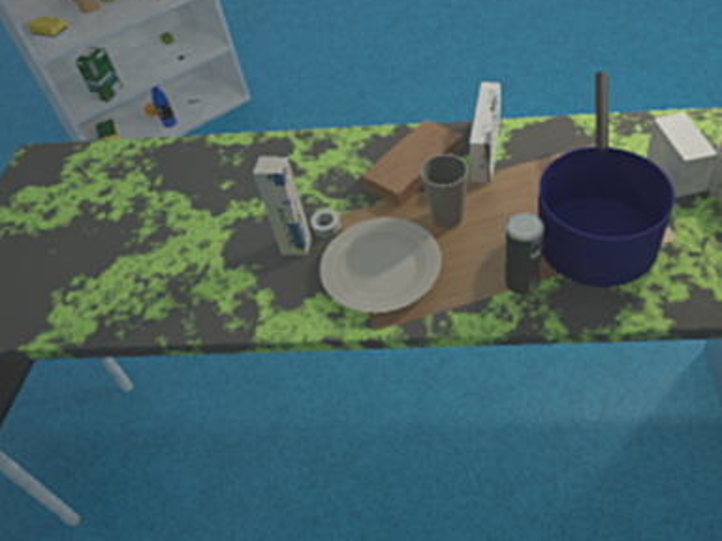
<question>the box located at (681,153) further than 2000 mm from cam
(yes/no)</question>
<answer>no</answer>
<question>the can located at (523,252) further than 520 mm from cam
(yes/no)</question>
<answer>yes</answer>
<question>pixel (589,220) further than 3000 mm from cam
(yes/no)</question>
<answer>no</answer>
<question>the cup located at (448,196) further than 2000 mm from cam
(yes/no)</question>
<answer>no</answer>
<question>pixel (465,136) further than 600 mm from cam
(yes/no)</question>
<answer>yes</answer>
